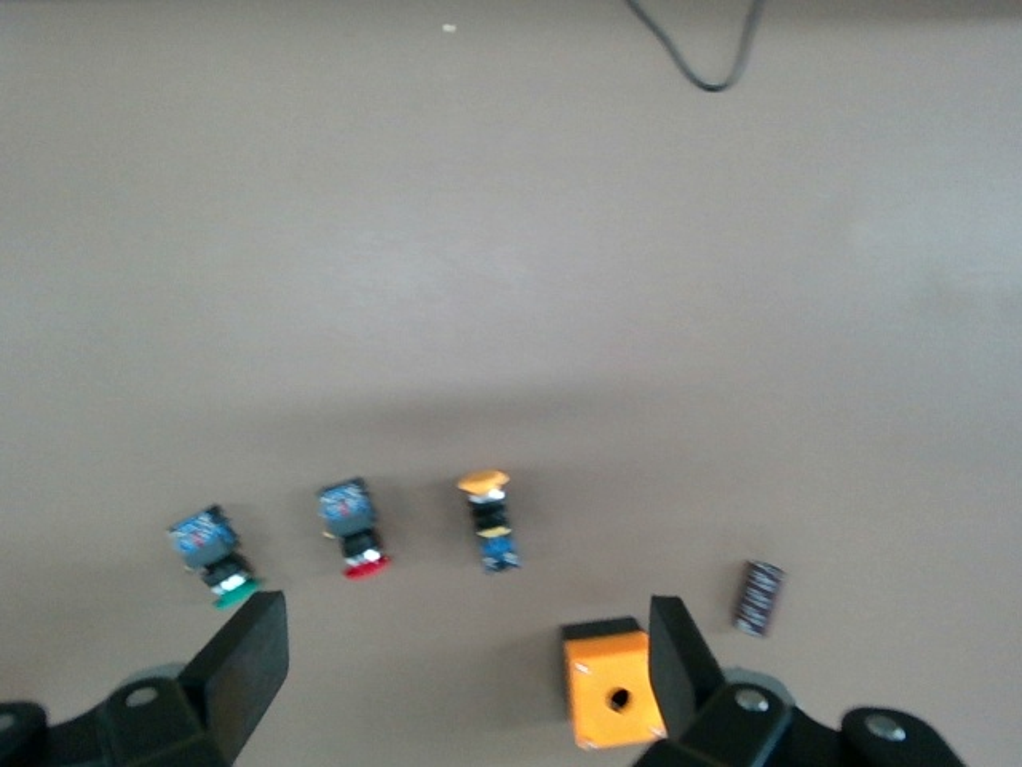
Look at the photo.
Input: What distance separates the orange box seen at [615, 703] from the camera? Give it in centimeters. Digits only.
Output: 51.3
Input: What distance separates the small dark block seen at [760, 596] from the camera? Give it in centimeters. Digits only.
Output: 55.0
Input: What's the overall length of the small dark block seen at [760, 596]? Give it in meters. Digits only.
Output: 0.067
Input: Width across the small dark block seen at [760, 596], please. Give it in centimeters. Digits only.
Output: 3.6
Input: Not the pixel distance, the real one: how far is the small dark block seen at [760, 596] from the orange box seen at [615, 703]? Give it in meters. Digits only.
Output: 0.161
